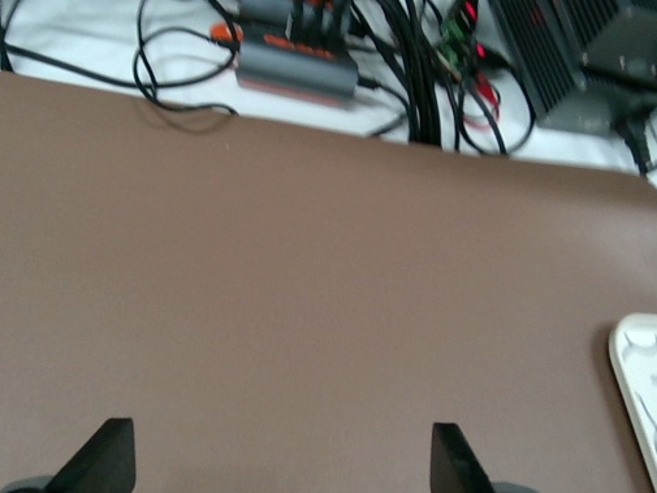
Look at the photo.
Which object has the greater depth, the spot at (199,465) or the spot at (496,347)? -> the spot at (496,347)
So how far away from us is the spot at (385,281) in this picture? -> 33.5 cm
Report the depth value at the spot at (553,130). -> 47.3 cm
